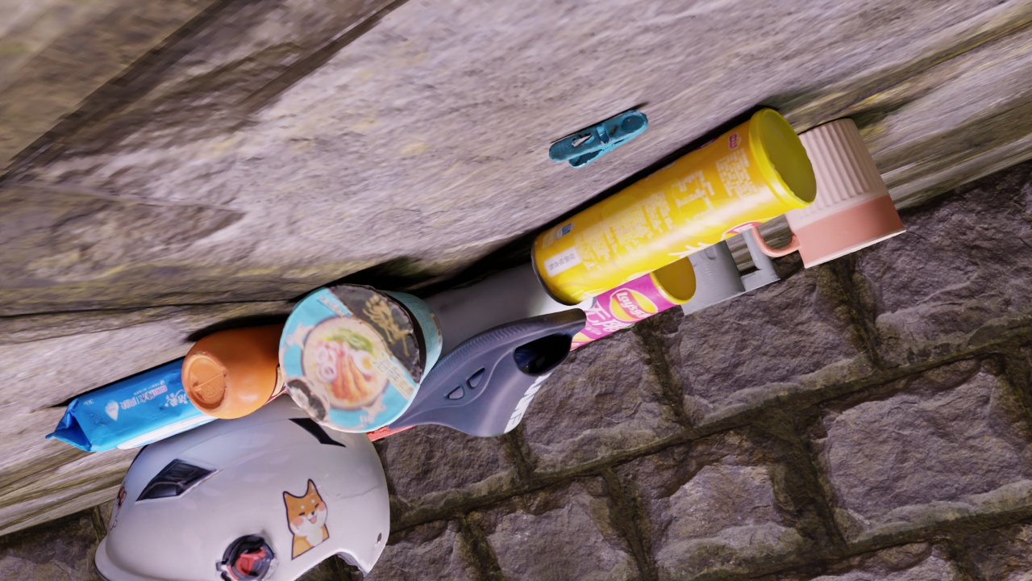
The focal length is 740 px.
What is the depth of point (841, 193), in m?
0.60
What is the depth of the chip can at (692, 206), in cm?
55.4
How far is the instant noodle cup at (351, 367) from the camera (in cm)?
59.3
